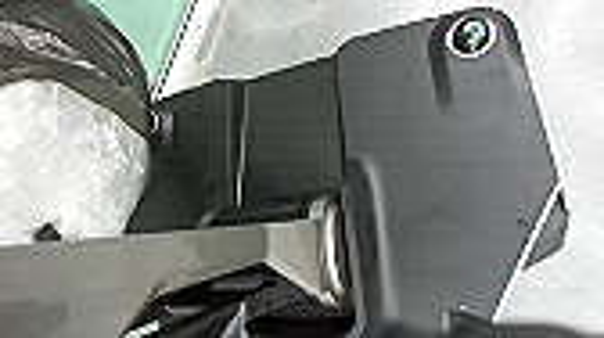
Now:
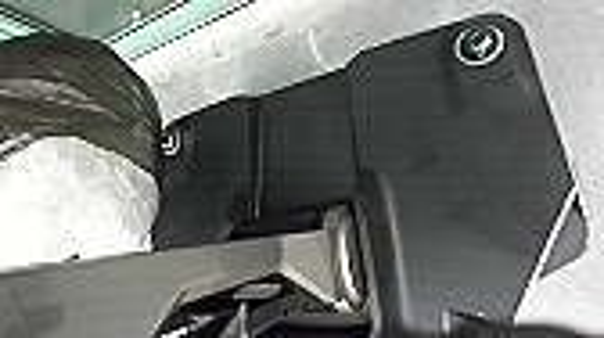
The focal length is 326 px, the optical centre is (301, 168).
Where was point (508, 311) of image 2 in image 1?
[490, 304]
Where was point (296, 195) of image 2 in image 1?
[279, 185]
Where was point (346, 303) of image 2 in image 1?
[332, 296]
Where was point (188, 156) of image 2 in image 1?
[166, 139]
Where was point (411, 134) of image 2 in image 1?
[400, 125]
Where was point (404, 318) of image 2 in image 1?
[386, 310]
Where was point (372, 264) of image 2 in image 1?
[357, 256]
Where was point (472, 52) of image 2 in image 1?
[465, 44]
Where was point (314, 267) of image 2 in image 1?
[300, 259]
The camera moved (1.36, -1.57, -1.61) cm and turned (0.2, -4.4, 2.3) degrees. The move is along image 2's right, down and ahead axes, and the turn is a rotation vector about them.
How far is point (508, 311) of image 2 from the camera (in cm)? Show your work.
Match in image 1: (490, 304)
Lens distortion: small
Corrected for the turn = (490, 304) rotated by (-0.2, 4.4, -2.3) degrees = (531, 304)
Shift in x = 531 − 508 = 23 px
Pixels from centre = 531 − 301 = 230 px
Depth = (focal length × move right − pixels from centre × move ahead) / shift = (326 × 1.36 − 230 × (-1.61)) / 23 = (443.36 − (-370.3)) / 23 = 813.66 / 23 = 35.4 cm
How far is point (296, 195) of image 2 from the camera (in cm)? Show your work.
Match in image 1: (279, 185)
Lens distortion: small
Corrected for the turn = (279, 185) rotated by (-0.2, 4.4, -2.3) degrees = (305, 186)
Shift in x = 305 − 296 = 9 px, too small to triangulate
Depth by eye ≈ 53.1 cm
